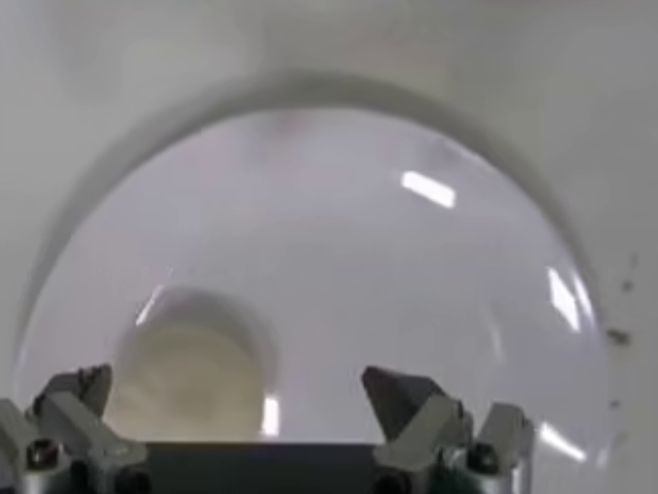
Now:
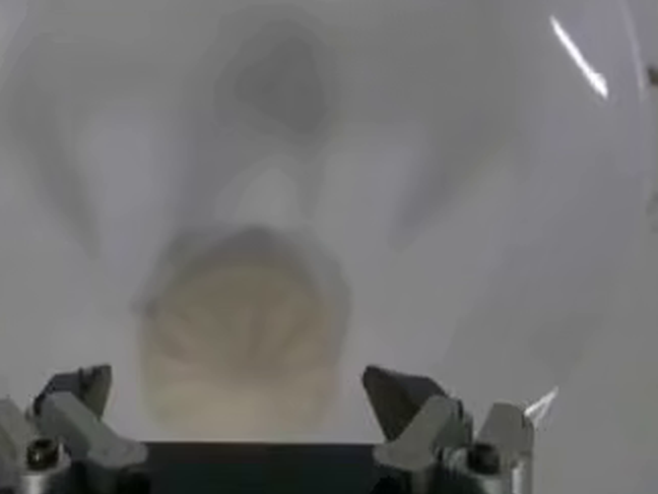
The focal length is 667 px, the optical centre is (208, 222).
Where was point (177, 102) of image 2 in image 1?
[247, 349]
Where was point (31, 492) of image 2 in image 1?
on the gripper
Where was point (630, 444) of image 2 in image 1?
out of view
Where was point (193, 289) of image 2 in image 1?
out of view
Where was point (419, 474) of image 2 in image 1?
on the gripper
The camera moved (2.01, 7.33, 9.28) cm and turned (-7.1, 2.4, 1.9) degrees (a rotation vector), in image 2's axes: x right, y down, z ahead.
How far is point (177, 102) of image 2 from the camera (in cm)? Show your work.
Match in image 1: (247, 349)
Lens distortion: small
Without the rotation = (247, 349) rotated by (7.1, -2.4, -1.9) degrees = (221, 264)
Disparity in y = 264 - 102 = 162 px
Pixels from centre = 264 - 222 = 42 px
Depth = (focal length * move down - pixels from centre * move ahead) / disparity = (667 * 7.33 - 42 * 9.28) / 162 = (4889.11 - 389.76) / 162 = 4499.35 / 162 = 27.8 cm
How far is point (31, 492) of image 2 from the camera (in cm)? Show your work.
Match in image 1: it moves with the camera, so can't triangulate
Depth by eye: about 14.0 cm
